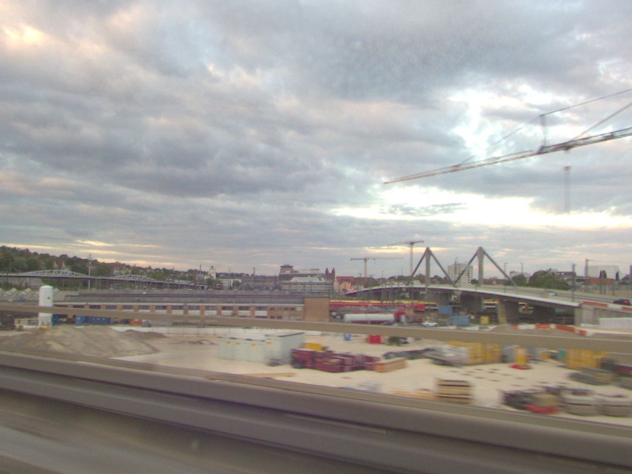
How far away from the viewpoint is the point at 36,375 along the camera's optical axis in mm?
46306

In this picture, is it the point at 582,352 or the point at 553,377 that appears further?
the point at 582,352

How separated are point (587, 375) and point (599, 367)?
29.9 ft

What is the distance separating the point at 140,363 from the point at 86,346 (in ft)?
27.1

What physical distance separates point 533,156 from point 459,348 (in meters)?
37.8

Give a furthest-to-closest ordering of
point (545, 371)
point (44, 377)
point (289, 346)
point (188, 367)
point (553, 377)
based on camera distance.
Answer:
point (289, 346), point (188, 367), point (545, 371), point (553, 377), point (44, 377)

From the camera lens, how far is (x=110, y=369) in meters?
49.5

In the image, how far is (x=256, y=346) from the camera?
204 ft

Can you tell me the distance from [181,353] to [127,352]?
24.3 feet

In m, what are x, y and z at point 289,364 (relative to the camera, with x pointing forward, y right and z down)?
(60.21, -3.38, 15.14)

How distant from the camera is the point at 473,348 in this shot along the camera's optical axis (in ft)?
184

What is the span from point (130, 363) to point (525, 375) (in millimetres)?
42587

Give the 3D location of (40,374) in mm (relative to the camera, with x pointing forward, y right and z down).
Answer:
(46504, -27578, 13179)

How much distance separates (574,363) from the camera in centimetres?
5531

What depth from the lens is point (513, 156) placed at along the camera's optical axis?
82985mm

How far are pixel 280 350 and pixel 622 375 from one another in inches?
1381

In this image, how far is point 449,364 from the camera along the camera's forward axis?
54675 millimetres

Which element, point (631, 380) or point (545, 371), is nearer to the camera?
point (631, 380)

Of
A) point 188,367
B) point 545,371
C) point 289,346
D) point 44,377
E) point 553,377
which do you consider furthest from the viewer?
point 289,346

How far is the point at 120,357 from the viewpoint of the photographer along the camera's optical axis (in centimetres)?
5830

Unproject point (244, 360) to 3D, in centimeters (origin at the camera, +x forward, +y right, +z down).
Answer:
(6273, -942, 1536)

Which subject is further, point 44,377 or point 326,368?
point 326,368

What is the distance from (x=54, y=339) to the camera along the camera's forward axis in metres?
57.3
